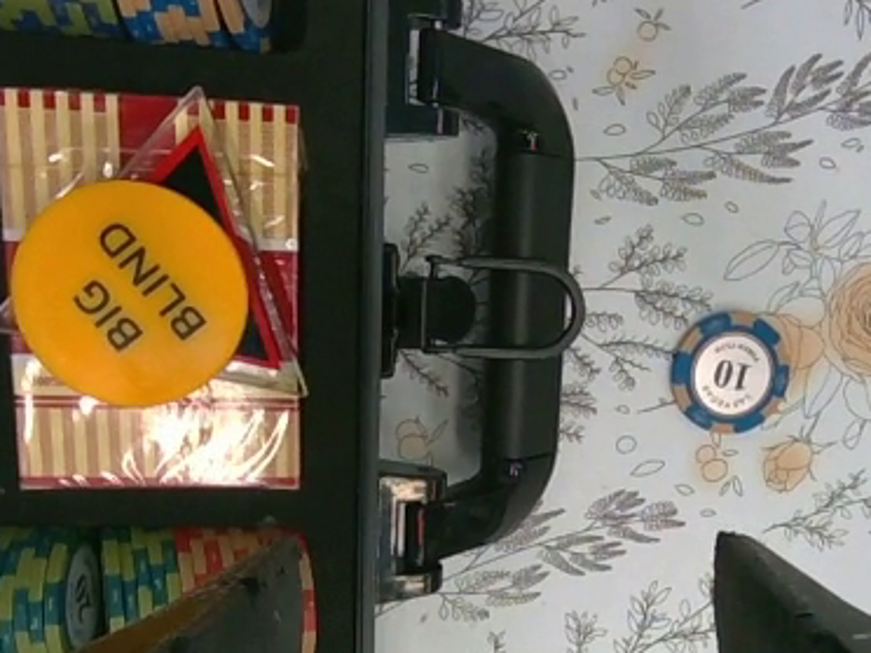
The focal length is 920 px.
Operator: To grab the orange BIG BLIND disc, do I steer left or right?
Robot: left
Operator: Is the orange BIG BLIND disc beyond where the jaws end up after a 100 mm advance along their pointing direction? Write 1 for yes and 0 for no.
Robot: 0
